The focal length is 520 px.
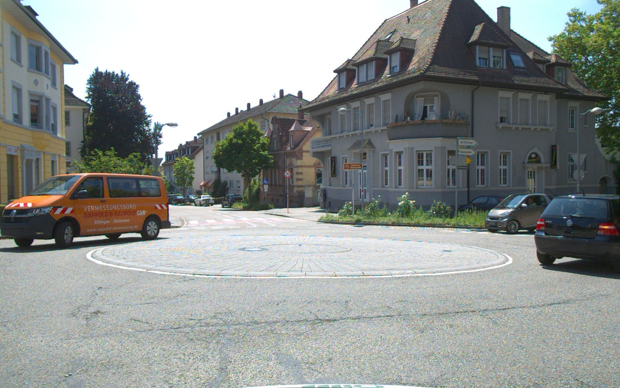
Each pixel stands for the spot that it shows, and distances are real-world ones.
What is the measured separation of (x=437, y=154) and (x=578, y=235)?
72.7 feet

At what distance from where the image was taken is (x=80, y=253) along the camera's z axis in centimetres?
1210

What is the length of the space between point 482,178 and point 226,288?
96.7ft

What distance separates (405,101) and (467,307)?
2808 centimetres

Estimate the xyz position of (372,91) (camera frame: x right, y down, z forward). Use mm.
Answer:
(3944, -6479, 35909)

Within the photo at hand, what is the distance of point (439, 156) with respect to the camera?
31.5 m

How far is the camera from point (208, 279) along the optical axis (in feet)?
27.4

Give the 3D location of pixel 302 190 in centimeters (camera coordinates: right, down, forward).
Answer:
(-130, -5, 5244)

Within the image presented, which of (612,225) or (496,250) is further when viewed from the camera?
(496,250)

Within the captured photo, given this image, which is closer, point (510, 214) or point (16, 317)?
point (16, 317)

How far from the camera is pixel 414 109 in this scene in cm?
3359

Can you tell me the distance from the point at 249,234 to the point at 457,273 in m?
10.1

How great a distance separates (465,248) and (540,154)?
2564cm

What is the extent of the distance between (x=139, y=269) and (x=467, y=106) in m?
27.9

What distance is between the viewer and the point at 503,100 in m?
35.0

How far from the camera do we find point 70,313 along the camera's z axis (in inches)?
249

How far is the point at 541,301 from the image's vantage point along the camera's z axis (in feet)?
23.2

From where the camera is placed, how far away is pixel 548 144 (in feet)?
120

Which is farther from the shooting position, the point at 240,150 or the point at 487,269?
the point at 240,150

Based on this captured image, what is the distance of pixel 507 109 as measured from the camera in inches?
1380

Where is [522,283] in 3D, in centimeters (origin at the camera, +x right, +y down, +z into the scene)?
(333, 142, 838)

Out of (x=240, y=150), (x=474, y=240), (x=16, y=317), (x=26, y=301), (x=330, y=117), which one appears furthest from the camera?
(x=240, y=150)

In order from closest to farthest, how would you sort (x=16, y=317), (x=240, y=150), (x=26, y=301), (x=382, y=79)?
(x=16, y=317) → (x=26, y=301) → (x=382, y=79) → (x=240, y=150)
